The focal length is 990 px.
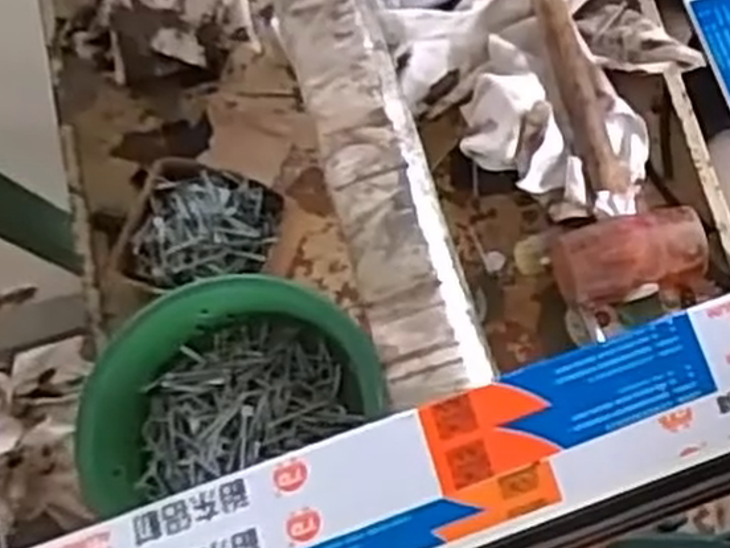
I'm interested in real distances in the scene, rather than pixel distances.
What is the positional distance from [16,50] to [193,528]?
5.166 feet

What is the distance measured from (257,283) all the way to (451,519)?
0.35 metres

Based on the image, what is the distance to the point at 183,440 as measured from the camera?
33.57 inches

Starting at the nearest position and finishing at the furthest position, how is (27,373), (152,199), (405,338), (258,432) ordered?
(405,338) → (258,432) → (152,199) → (27,373)

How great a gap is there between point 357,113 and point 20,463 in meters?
1.06

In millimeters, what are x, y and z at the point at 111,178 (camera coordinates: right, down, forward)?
(-217, -88, 989)

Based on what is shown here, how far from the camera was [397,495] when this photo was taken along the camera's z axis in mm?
537

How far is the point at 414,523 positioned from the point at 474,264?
379 mm

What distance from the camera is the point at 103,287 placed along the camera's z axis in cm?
94.3

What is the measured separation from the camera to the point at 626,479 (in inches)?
20.09

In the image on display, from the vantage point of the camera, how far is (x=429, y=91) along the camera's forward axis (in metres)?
0.90

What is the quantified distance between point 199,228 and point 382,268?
0.29 metres

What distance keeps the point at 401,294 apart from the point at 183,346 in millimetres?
293

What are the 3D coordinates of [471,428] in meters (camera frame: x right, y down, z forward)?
(0.058, 0.083, 0.534)

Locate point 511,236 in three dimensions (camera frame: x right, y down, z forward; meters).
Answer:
(0.131, -0.033, 0.876)

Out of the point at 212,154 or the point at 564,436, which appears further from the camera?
the point at 212,154

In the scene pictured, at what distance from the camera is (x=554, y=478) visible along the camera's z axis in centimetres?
51.6

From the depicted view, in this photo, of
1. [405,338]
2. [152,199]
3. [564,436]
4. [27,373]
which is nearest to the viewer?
[564,436]

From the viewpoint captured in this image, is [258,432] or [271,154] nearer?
[258,432]

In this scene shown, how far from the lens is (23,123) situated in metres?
1.94

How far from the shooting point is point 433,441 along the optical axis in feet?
1.76

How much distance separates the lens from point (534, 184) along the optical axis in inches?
33.17
